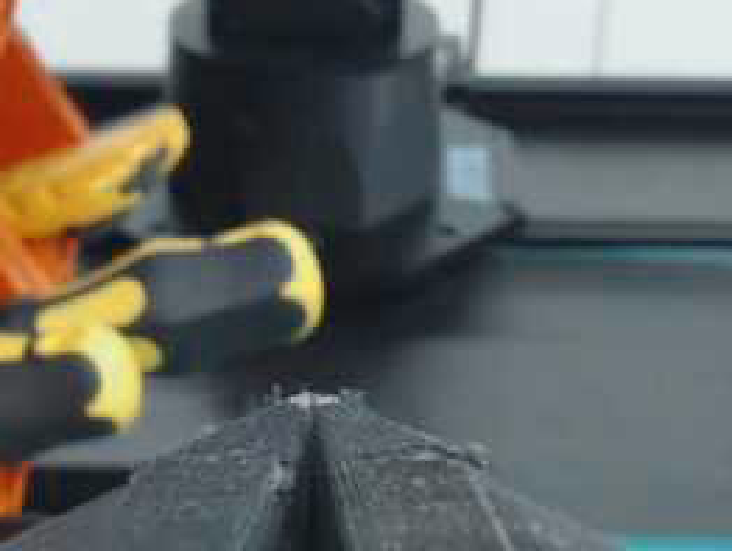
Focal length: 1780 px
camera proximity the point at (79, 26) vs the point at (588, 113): point at (588, 113)
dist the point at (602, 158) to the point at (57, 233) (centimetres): 45
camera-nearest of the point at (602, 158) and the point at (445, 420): point at (445, 420)
